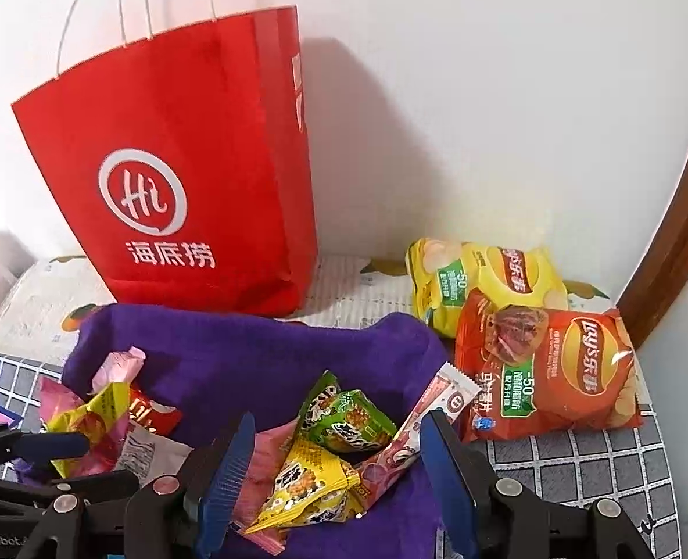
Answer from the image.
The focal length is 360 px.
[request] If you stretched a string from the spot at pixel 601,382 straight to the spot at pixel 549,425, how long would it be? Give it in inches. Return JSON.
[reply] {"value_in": 2.4}
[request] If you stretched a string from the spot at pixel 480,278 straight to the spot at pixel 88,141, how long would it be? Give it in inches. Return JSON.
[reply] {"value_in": 13.7}
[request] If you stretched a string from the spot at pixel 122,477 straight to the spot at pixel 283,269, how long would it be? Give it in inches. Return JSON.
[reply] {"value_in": 8.0}
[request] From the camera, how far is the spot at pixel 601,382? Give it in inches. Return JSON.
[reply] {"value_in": 9.1}
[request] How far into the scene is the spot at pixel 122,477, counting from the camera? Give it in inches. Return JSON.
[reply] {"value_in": 5.4}
